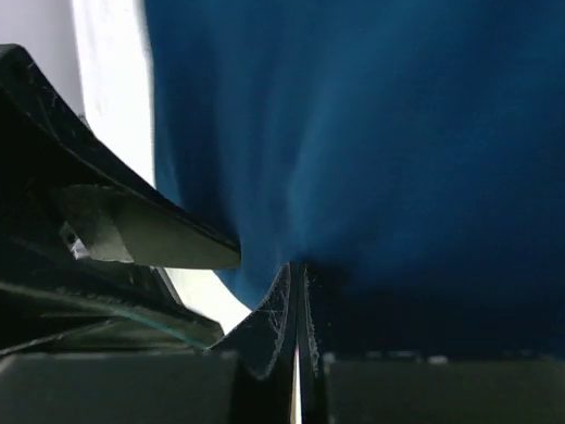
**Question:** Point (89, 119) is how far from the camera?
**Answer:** 61.3 cm

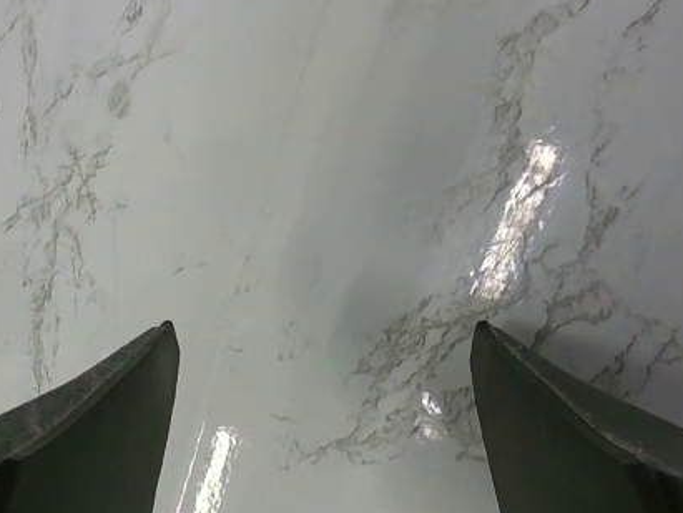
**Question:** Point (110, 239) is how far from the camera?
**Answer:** 23.7 cm

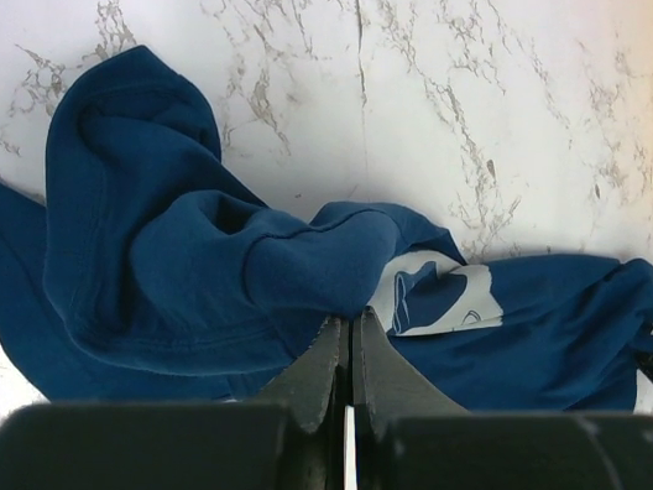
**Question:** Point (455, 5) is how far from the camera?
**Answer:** 36.1 cm

